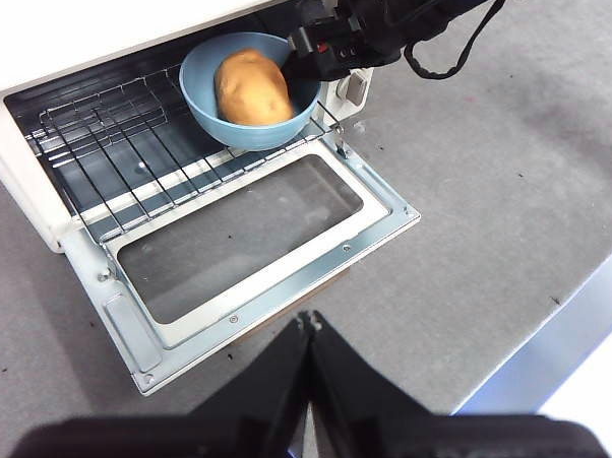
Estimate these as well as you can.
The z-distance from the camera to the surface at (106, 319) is 0.364 m.
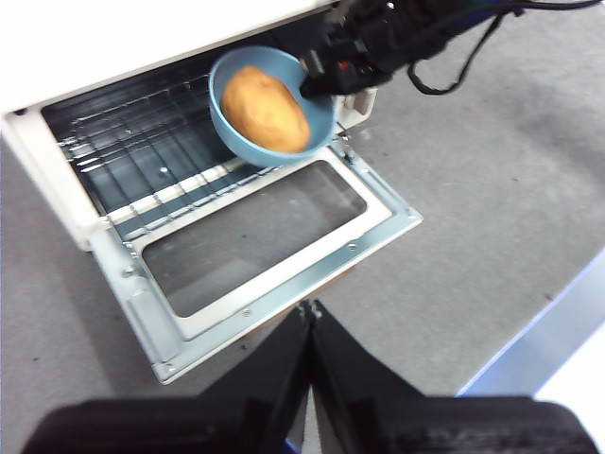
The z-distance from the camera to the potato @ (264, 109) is 0.398 m.
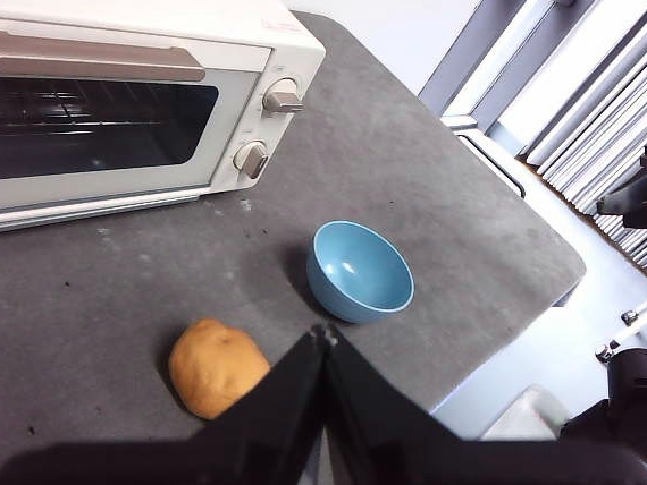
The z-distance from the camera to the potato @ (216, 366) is 0.381 m.
